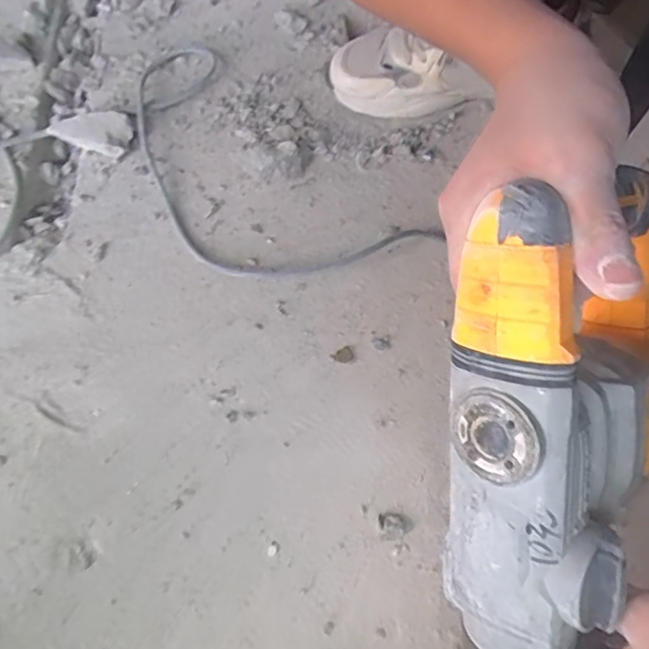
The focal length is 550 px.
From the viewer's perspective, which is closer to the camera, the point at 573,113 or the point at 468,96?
the point at 573,113

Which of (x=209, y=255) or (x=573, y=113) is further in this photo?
(x=209, y=255)

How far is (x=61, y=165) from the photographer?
63.6 cm

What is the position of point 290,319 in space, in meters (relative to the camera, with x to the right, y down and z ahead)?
(-0.032, -0.004, 0.522)

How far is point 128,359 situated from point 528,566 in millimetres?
378

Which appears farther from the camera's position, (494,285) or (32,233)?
(32,233)

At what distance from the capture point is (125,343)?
512mm

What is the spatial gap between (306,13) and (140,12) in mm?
217

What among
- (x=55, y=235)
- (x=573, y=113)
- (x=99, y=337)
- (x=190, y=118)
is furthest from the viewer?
(x=190, y=118)

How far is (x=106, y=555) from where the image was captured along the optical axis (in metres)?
0.44

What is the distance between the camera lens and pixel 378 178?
58.7 cm

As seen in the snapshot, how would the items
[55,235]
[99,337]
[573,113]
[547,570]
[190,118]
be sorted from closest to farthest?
[573,113] → [547,570] → [99,337] → [55,235] → [190,118]

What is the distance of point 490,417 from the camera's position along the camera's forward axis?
0.26 m

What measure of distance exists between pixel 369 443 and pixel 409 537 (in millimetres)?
81

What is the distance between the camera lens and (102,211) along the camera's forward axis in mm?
578

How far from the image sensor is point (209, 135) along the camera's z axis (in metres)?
0.62

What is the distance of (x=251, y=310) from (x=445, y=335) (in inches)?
7.26

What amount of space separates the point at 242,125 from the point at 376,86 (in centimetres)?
15.5

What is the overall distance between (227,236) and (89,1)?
1.490 ft

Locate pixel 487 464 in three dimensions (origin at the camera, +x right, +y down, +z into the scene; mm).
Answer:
(79, 68, 267)

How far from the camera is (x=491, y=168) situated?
253 mm

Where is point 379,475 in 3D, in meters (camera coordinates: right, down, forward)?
(0.046, 0.127, 0.460)

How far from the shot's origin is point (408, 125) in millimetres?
617
